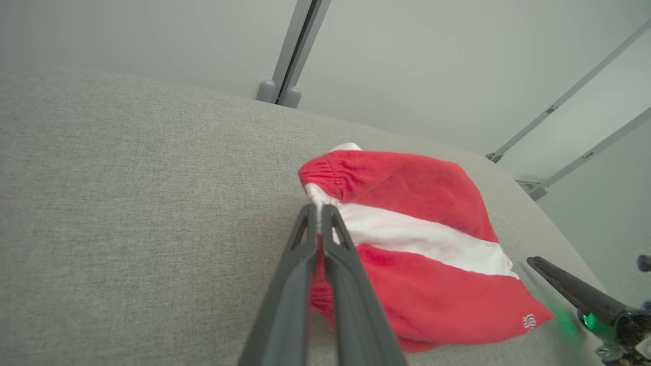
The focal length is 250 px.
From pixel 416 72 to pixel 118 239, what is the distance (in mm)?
778

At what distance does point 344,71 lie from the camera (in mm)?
645

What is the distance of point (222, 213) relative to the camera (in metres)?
0.179

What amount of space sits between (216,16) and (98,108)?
0.389m

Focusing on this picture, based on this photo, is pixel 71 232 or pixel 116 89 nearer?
pixel 71 232

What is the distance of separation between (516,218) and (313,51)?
55.4 centimetres

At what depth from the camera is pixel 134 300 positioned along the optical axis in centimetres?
12.4

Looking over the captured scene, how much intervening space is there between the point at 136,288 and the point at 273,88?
58.9cm

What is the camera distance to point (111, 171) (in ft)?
0.535

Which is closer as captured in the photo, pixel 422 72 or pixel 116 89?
pixel 116 89

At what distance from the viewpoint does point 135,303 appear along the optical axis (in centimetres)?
12.4

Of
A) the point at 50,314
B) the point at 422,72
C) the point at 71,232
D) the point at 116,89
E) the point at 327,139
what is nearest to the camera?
the point at 50,314

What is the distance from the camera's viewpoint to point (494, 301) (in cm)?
20.9

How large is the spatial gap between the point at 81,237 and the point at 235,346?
104 mm

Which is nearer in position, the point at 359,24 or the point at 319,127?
the point at 319,127

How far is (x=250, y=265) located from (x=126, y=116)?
0.550 feet

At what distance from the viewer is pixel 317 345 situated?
5.87 inches

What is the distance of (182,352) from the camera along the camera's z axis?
120mm

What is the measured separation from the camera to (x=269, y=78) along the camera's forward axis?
1.984ft

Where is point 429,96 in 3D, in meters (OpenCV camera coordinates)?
(0.335, -0.312, 0.790)

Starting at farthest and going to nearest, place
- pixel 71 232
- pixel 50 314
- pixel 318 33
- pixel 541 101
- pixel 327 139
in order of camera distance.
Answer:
1. pixel 541 101
2. pixel 318 33
3. pixel 327 139
4. pixel 71 232
5. pixel 50 314

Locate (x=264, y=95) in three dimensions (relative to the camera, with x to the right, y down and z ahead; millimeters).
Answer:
(-152, -248, 625)

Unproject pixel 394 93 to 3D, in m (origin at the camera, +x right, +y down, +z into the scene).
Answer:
(0.209, -0.301, 0.743)
